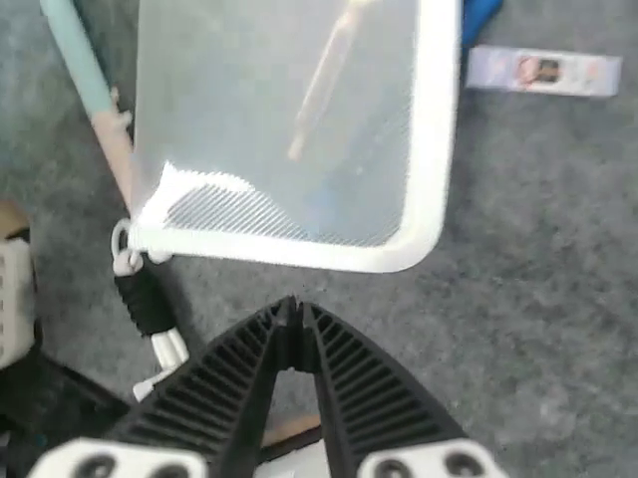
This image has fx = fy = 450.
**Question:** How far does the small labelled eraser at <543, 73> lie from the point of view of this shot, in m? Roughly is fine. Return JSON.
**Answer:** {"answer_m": 0.19}

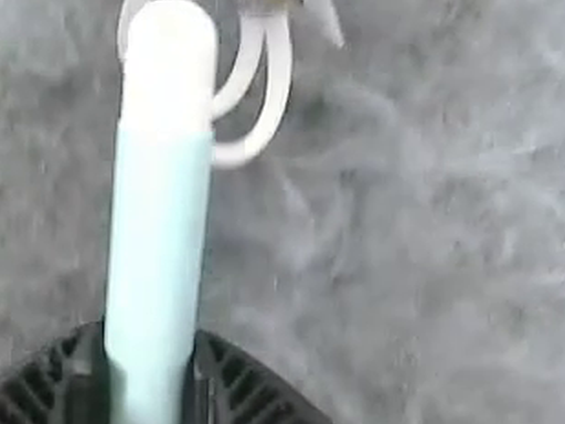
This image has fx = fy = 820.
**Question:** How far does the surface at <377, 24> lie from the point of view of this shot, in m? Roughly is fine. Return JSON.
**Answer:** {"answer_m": 0.24}

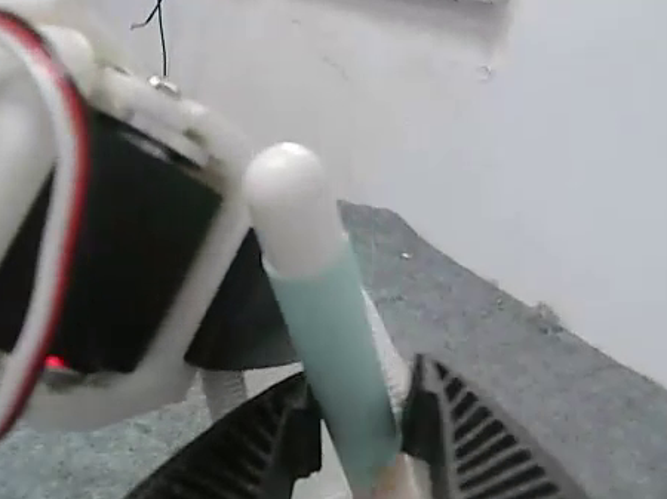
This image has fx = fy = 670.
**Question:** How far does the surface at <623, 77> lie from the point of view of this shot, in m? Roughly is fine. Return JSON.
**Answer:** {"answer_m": 0.51}

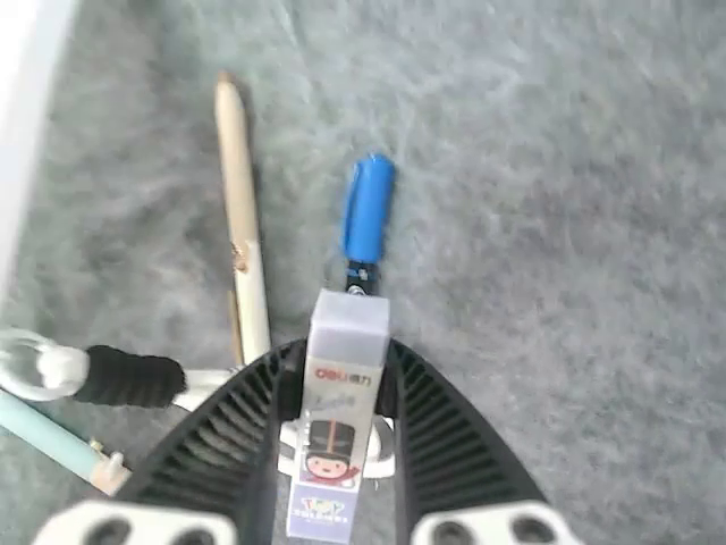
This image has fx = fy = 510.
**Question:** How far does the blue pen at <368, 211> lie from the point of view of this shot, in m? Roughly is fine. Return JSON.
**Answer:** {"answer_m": 0.20}

